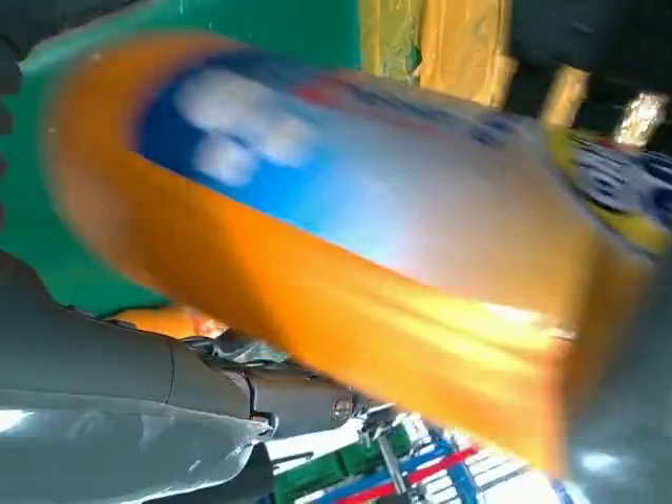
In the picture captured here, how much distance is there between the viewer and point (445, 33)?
0.241 m

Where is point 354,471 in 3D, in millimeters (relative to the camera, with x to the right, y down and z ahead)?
(101, 1240, 2551)

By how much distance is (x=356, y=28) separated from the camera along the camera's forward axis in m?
0.226

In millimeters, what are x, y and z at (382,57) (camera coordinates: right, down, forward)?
(24, -103, 241)

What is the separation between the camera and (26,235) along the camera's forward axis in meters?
0.254

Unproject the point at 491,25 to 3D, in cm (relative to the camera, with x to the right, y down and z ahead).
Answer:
(8.3, -12.2, 24.8)

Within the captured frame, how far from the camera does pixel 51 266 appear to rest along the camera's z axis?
28.1 centimetres

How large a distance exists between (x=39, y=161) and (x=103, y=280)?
0.116m

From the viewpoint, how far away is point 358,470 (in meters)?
2.551

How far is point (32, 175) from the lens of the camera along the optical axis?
0.224 metres

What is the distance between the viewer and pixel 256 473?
73.1 centimetres

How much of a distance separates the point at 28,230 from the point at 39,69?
4.21 inches

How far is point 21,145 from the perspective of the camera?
0.682 feet

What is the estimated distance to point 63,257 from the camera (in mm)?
280
